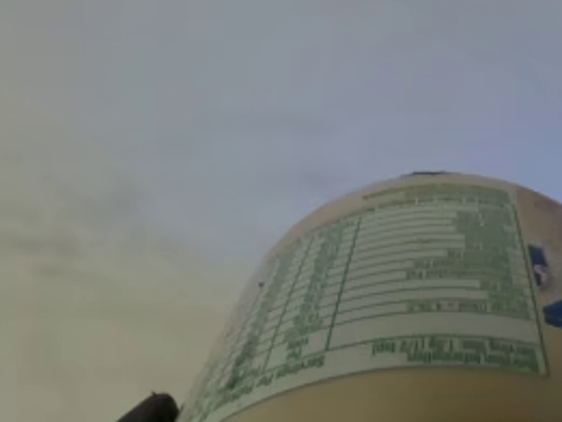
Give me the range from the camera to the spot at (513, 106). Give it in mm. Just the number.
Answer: 150
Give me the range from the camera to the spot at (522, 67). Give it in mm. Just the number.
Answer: 145
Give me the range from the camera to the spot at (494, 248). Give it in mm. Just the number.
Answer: 83
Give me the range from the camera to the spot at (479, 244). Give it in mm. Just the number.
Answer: 84
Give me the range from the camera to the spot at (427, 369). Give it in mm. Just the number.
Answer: 67
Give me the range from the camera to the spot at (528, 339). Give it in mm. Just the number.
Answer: 69
